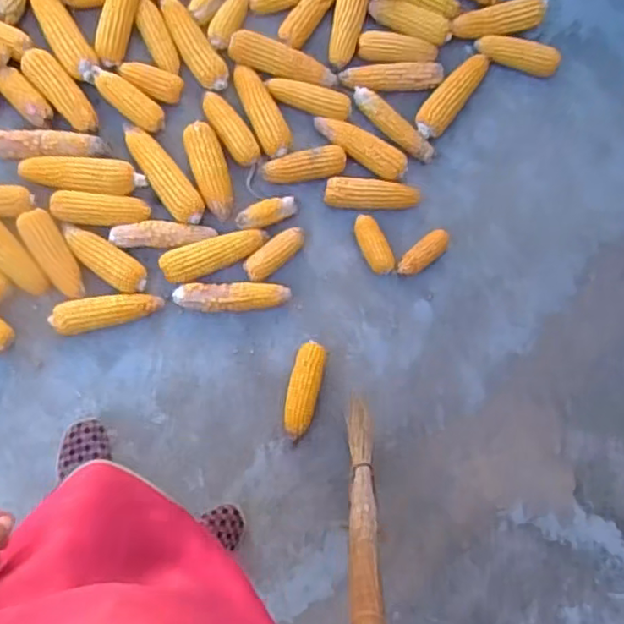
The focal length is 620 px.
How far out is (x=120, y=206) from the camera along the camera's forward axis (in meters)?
1.15

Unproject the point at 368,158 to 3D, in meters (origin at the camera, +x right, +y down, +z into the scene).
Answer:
(0.113, -0.307, 1.236)

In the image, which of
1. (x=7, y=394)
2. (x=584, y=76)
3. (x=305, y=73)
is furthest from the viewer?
(x=584, y=76)

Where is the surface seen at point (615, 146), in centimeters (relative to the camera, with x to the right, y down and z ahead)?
(67.5, -36.8, 137.5)

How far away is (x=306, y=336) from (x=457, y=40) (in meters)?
0.72

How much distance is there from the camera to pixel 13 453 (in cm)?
110.7

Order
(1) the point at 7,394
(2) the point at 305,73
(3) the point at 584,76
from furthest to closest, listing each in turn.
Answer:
(3) the point at 584,76
(2) the point at 305,73
(1) the point at 7,394

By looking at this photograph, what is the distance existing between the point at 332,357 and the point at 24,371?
0.57 m

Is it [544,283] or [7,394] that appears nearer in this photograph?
[7,394]

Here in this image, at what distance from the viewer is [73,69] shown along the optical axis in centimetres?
117.5

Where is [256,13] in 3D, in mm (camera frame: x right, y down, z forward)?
(-114, -615, 1271)

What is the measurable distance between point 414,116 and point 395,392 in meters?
0.58

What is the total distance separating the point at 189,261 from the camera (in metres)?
1.13

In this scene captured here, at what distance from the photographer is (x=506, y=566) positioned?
1198mm

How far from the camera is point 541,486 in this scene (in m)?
1.23

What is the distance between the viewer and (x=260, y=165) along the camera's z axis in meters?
1.23

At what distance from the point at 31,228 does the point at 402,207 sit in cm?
71.2

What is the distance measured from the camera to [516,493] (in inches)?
48.07

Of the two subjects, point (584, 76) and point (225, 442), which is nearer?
point (225, 442)

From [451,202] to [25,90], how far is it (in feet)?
2.84

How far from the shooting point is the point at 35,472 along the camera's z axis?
1104mm

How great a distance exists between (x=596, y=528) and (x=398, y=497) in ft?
1.31
